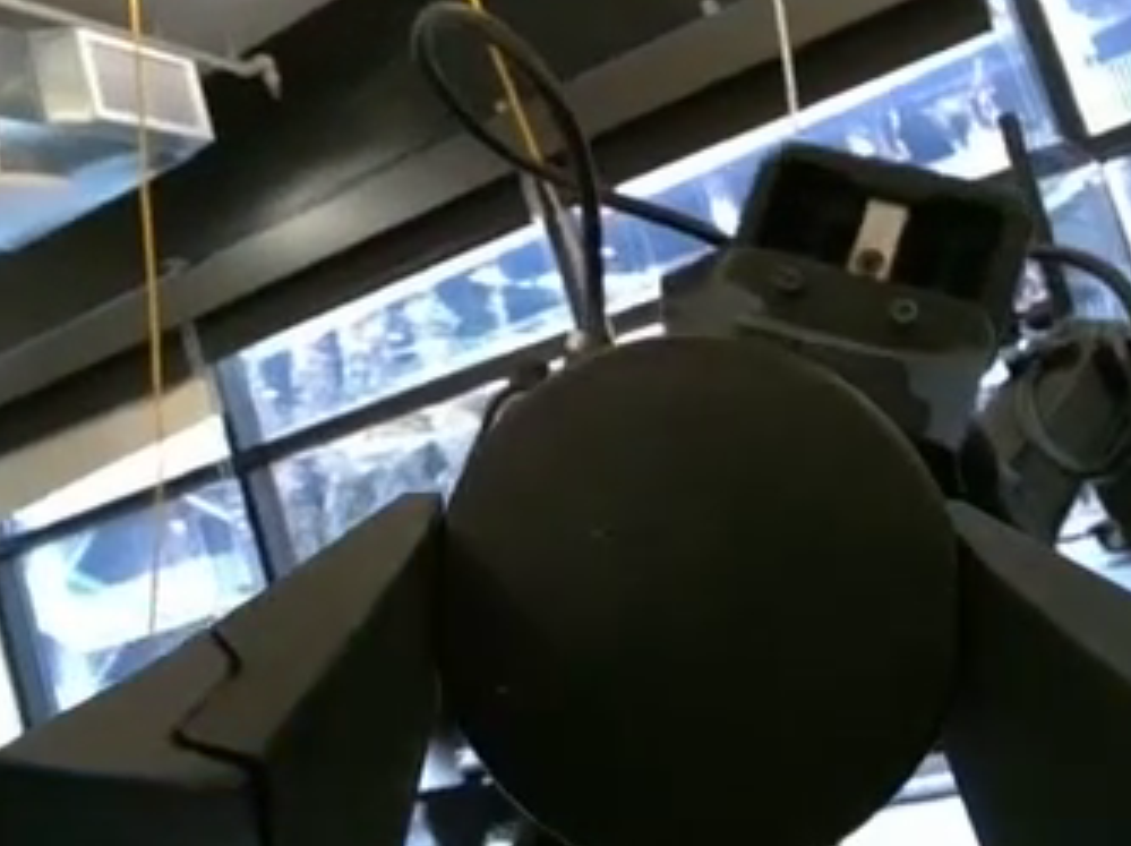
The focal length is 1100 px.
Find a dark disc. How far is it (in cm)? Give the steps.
Position in the image: (704, 541)
Opposite edges: (443, 608), (952, 608)
Apparent size = 952 - 443 = 509 px
True size ~ 4.3 cm
Distance from the camera = focal length * true size / apparent size = 1100 * 4.3 / 509 = 9.3 cm
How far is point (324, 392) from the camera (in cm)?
406.8
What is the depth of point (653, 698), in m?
0.093
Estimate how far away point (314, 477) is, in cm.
410.9
